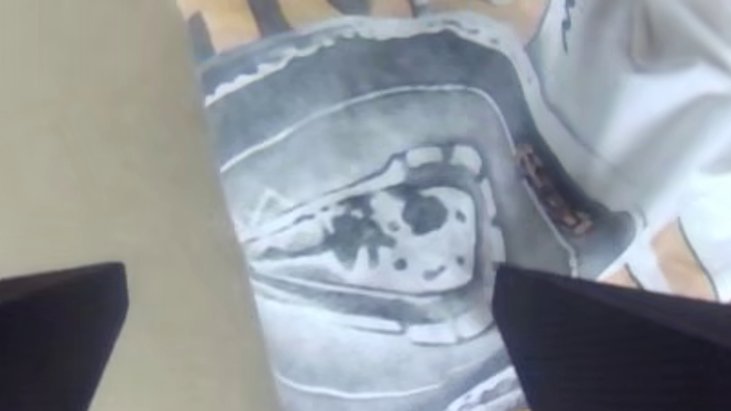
deeper object, the spot at (17, 324) vs the spot at (153, 55):
The spot at (153, 55)
the spot at (242, 44) depth (from camera):
18.5 cm
range to the spot at (142, 90):
21.2 cm
the spot at (428, 384) distance from viewpoint:
19.2 cm
range the spot at (153, 55) to the spot at (428, 384):
15.0 cm
measured distance the spot at (242, 44) to the spot at (502, 222):
9.8 cm
distance the spot at (17, 324) to the spot at (142, 90):
15.6 cm
measured depth of the spot at (113, 159):
20.3 cm
